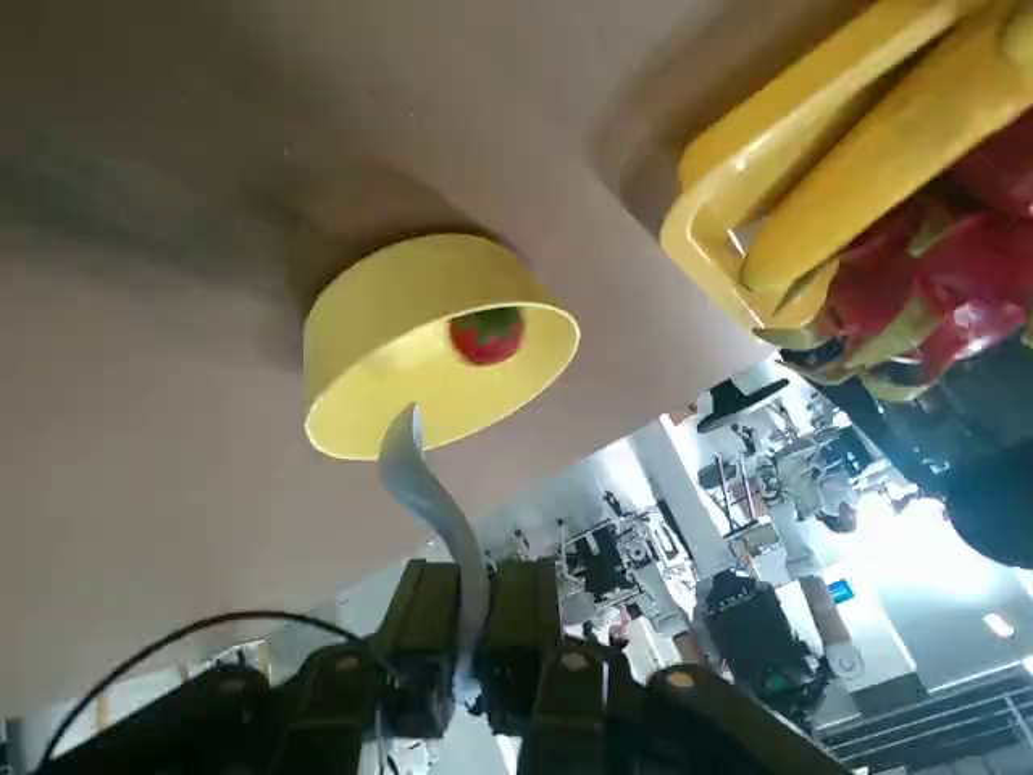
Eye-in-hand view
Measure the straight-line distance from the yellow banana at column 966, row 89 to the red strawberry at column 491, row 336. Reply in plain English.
Estimated: 19.7 centimeters.
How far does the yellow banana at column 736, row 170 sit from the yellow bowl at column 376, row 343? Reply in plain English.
About 14.5 centimeters, straight-line.
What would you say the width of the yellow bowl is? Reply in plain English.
Around 9.5 centimeters across.
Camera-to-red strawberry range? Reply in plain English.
26.6 centimeters from the camera.
